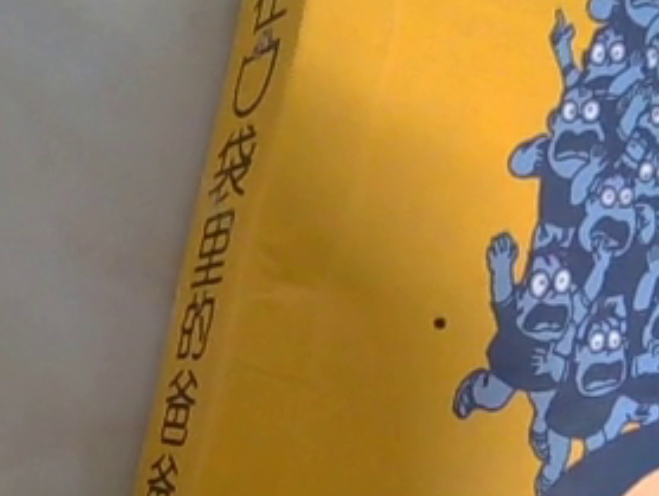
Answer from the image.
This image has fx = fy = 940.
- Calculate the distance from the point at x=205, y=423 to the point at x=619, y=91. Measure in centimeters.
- Just about 5.4 centimeters.
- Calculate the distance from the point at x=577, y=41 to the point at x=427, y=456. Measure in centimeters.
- Just about 4.3 centimeters.
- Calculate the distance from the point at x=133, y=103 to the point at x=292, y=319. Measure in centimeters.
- Just about 2.4 centimeters.
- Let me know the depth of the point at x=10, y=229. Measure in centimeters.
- Looks like 7.9 centimeters.
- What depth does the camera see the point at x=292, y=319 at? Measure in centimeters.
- That's 8.1 centimeters.
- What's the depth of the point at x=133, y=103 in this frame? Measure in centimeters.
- It's roughly 8.3 centimeters from the lens.
